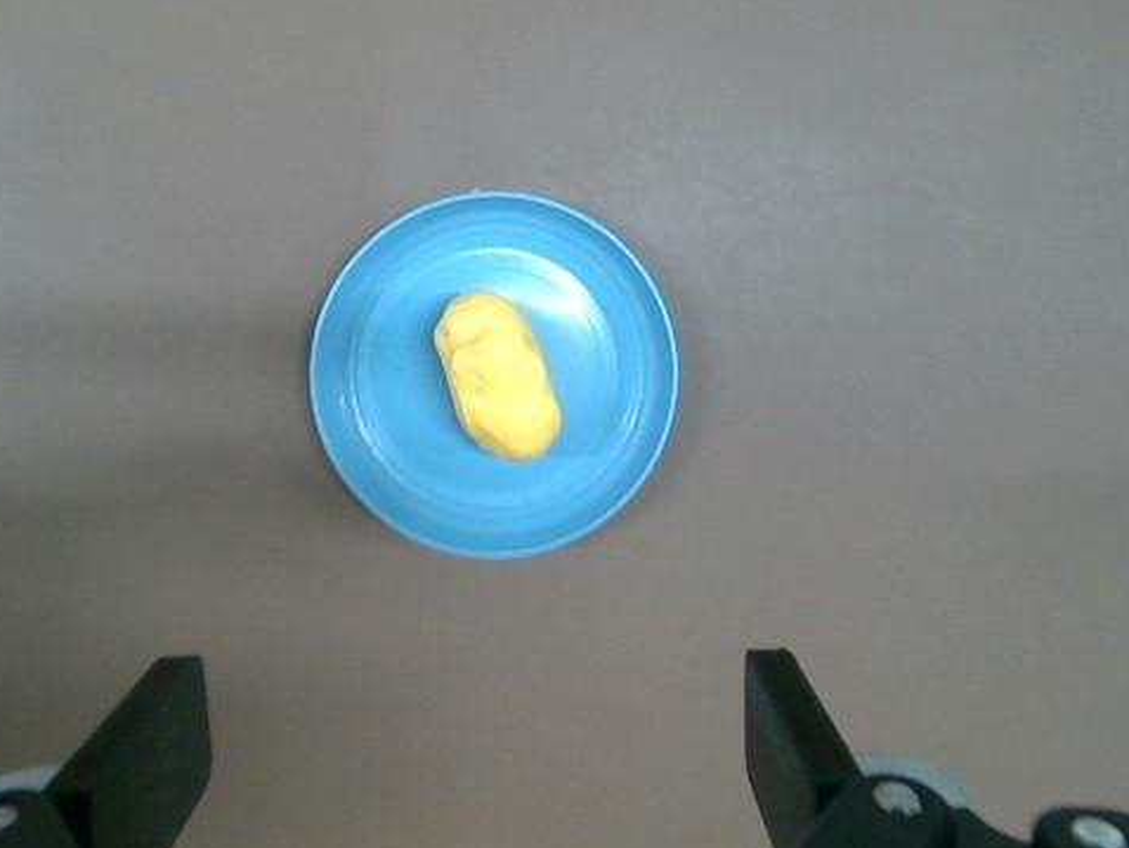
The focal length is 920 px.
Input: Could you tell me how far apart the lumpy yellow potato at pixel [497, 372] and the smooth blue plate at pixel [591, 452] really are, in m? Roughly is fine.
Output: About 0.09 m.
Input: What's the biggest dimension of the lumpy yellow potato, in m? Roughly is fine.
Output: Around 0.09 m, longest side.
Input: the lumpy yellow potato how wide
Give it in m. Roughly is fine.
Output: Something like 0.05 m.
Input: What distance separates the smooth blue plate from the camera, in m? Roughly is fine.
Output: It's roughly 0.51 m from the lens.
